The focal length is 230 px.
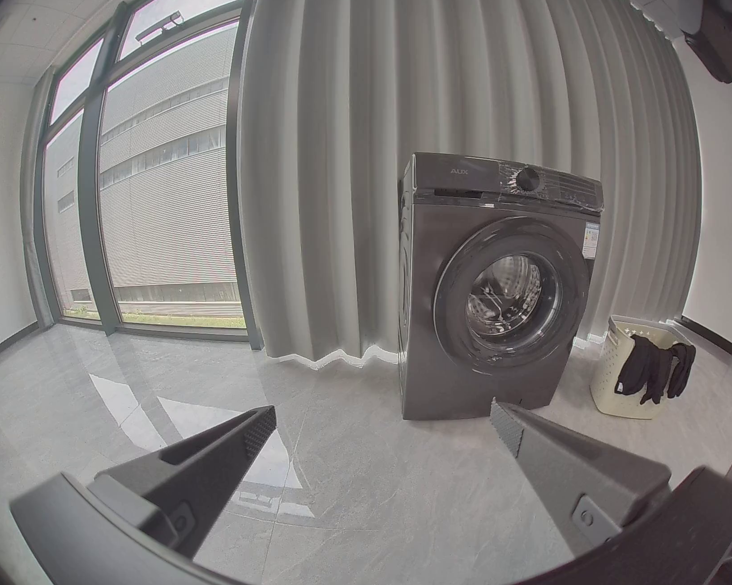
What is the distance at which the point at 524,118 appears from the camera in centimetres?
74.1

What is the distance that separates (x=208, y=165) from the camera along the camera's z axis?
1054 mm

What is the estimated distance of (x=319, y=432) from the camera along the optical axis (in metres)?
0.726

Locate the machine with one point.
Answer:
[495,287]

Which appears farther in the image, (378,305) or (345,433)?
(378,305)

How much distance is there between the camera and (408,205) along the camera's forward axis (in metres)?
0.614

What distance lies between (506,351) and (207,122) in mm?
1747

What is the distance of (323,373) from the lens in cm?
104.8

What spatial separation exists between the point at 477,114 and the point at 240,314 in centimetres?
166.5

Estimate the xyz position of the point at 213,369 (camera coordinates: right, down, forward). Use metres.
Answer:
(-0.786, 0.394, 1.049)

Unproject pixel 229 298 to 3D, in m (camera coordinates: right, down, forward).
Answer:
(-0.853, 0.041, 1.341)

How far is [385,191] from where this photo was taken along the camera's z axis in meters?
0.891

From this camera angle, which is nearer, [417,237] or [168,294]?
[417,237]

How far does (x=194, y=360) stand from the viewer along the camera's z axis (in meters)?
1.110

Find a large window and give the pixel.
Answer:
(162, 180)

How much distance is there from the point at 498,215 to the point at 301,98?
0.850 meters

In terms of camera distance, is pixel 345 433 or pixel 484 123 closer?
pixel 345 433

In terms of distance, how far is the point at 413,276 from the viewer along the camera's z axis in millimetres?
581

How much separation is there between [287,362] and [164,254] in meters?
1.140
